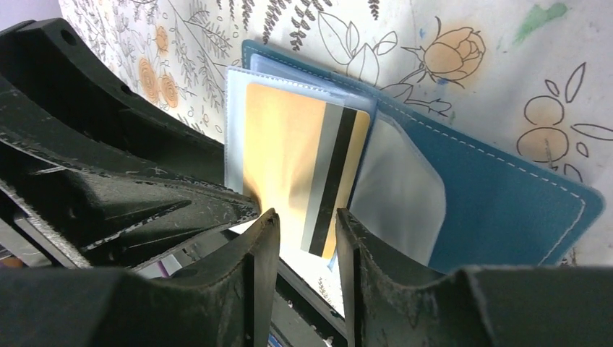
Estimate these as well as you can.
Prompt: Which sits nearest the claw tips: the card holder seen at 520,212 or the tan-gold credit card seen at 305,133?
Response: the tan-gold credit card

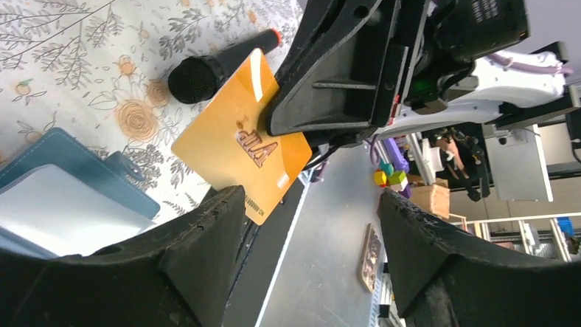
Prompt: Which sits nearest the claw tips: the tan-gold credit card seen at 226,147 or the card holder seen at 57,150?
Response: the tan-gold credit card

